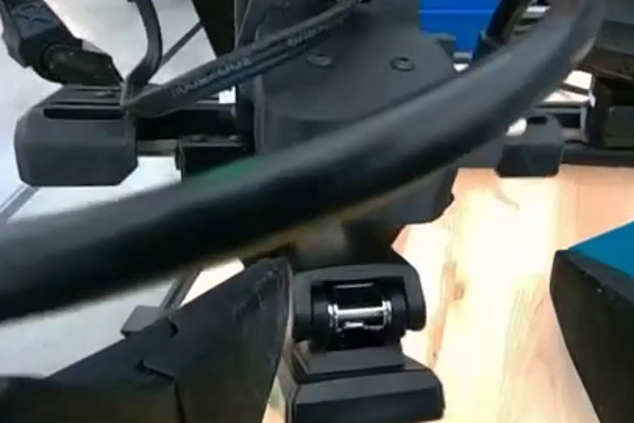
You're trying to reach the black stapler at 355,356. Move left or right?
I'd say left.
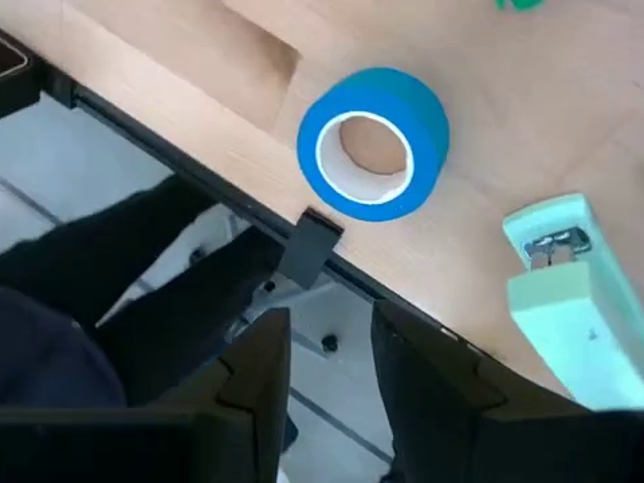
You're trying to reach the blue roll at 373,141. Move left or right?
I'd say right.
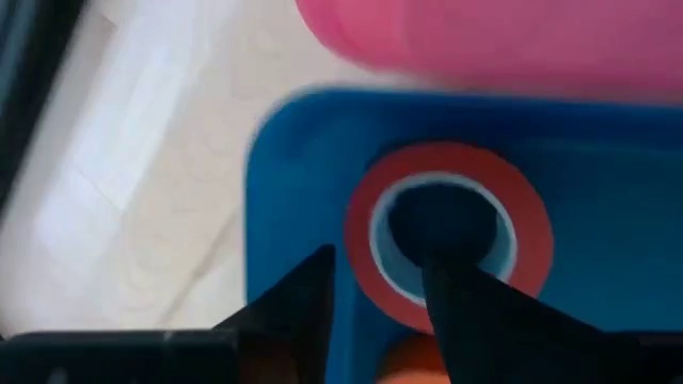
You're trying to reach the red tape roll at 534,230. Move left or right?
I'd say right.
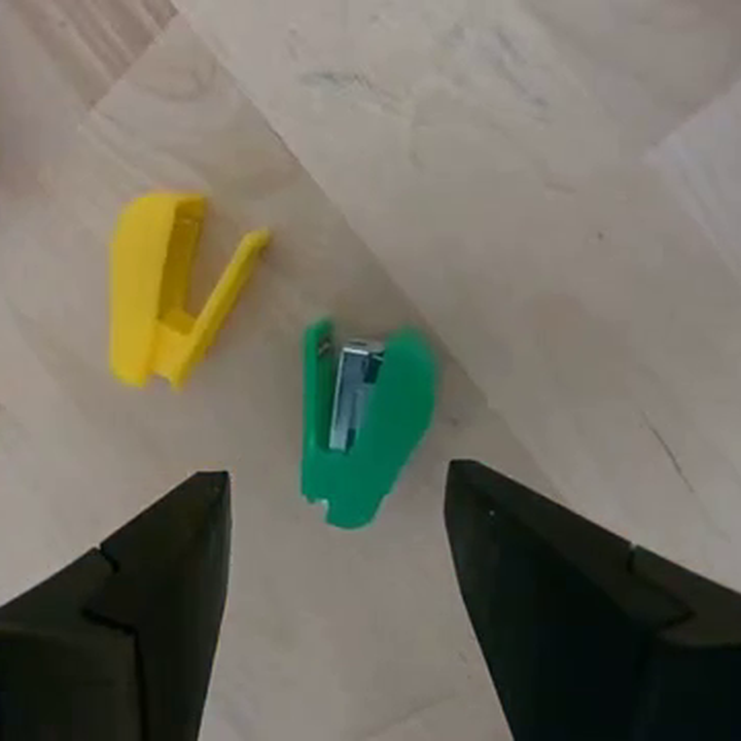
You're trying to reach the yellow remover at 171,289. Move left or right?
I'd say left.
